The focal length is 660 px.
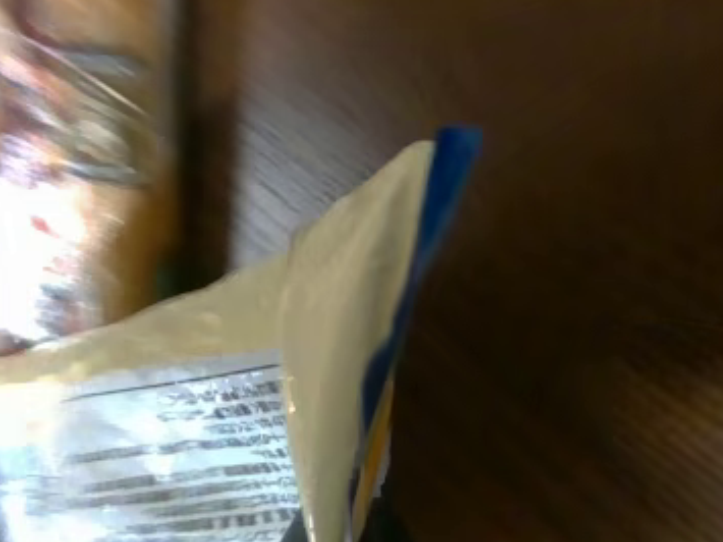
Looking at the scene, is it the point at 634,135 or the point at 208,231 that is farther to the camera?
the point at 208,231

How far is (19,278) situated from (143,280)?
45mm

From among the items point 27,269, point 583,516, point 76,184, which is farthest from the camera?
point 27,269

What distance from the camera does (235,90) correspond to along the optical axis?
160mm

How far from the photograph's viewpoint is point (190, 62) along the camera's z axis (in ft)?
0.56

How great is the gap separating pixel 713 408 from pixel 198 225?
13.8 cm

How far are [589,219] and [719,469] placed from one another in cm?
4.1

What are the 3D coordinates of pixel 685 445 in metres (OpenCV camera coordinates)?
(0.048, 0.026, 0.098)

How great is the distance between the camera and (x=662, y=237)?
94 millimetres

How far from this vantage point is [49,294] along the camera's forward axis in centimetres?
18.8

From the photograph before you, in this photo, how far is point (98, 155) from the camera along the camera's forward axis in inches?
6.36

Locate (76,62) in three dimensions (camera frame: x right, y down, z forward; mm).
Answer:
(-66, -48, 152)

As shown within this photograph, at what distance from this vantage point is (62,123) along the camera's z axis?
0.16 m

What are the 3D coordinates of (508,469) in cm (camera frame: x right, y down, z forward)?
(2.8, 3.8, 12.5)

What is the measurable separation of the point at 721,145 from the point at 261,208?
0.343 ft

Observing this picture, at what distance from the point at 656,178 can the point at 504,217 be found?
2.6 centimetres

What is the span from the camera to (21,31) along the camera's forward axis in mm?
155

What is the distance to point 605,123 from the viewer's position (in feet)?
0.31

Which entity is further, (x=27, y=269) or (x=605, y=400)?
(x=27, y=269)

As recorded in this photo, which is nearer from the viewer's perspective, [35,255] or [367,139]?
[367,139]

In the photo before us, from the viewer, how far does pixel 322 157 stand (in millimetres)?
142

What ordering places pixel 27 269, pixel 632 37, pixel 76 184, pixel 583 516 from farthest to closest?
pixel 27 269
pixel 76 184
pixel 583 516
pixel 632 37
